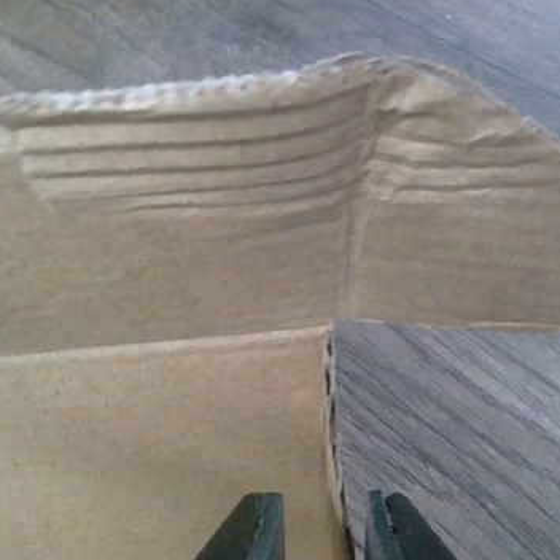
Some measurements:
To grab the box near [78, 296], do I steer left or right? Left
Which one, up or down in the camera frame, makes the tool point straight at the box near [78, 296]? Up
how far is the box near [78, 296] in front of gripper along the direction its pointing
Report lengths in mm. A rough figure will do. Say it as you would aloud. Six millimetres
